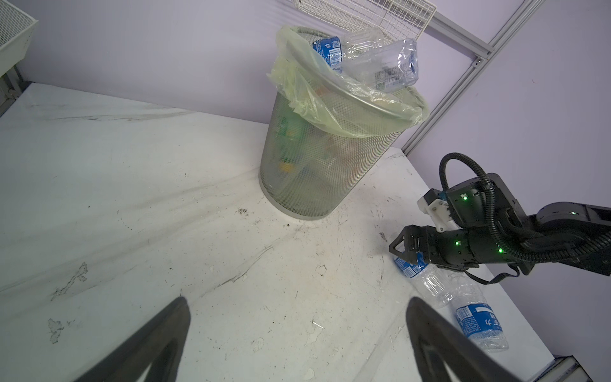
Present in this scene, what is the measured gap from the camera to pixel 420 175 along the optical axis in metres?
0.916

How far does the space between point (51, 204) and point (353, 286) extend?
0.524 m

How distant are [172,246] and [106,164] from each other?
0.206m

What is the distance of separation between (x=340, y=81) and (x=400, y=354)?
0.435 metres

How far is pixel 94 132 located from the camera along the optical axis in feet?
1.417

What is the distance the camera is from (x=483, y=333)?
0.416 m

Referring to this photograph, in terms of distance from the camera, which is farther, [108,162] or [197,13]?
[197,13]

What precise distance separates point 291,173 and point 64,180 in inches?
14.91

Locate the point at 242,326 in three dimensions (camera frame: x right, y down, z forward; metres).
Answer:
(-0.085, 0.195, 0.322)

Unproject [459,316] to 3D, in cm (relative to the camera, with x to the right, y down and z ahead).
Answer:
(33.9, 25.6, 45.6)

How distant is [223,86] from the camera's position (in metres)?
0.583

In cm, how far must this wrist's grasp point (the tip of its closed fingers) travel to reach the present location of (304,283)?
32.4

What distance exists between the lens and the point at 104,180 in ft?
1.249

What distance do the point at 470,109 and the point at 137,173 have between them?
100.2 cm

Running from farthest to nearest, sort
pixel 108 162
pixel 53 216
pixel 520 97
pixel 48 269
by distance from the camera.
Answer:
pixel 520 97
pixel 108 162
pixel 53 216
pixel 48 269

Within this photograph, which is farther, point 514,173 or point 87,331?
point 514,173

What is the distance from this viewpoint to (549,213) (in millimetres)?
287

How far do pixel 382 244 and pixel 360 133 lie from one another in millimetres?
329

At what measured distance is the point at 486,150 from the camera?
710 millimetres

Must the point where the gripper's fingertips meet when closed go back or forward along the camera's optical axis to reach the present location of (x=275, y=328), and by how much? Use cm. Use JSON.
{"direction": "forward", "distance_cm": 24.1}

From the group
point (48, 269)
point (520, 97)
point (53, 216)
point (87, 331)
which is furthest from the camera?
point (520, 97)

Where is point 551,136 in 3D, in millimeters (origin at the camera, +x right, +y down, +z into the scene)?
(680, -131, 580)

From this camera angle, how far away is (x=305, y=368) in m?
0.318

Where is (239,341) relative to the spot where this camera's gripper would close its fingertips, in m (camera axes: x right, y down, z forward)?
(-0.085, 0.156, 0.215)

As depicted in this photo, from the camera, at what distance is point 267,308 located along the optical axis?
0.349 m

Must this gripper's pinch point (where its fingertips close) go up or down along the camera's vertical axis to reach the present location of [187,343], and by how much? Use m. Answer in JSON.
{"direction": "down", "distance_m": 0.145}
